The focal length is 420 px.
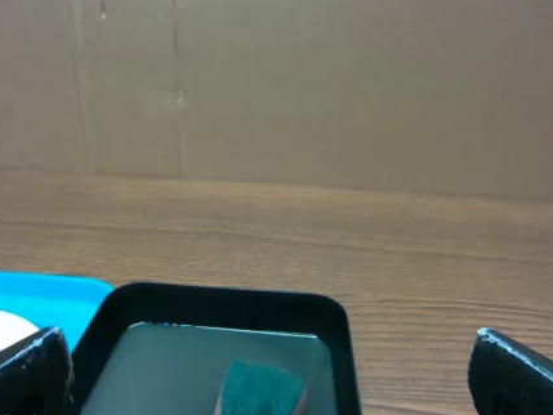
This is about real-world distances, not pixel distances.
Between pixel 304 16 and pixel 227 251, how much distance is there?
1.044ft

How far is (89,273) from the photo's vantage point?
416mm

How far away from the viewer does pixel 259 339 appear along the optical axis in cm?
34.1

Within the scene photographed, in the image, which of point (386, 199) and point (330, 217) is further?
point (386, 199)

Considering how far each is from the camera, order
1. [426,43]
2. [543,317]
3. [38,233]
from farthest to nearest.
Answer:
[426,43]
[38,233]
[543,317]

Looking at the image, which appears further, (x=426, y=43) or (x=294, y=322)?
(x=426, y=43)

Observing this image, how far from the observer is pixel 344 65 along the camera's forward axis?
558mm

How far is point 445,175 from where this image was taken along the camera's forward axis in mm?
619

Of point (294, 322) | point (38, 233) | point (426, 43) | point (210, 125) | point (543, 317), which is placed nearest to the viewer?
point (294, 322)

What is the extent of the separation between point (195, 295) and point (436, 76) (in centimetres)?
43.4

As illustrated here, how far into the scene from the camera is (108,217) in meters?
0.52

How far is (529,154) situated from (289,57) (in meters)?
0.37

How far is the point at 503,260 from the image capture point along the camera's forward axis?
47.0 centimetres

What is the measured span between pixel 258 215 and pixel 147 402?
29.2 cm

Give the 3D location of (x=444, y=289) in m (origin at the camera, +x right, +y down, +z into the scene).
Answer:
(0.165, 0.081, 0.418)

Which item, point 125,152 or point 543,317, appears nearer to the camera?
point 543,317

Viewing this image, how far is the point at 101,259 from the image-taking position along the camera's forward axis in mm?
437

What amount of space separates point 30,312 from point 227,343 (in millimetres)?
179

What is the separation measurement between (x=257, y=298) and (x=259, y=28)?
37.1 centimetres

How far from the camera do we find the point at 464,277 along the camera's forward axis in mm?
438

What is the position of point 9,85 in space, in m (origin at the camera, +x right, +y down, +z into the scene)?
(-0.390, -0.178, 0.593)

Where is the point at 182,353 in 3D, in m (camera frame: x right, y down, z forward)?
(-0.073, 0.113, 0.324)

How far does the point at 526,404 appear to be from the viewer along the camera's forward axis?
7.7 cm
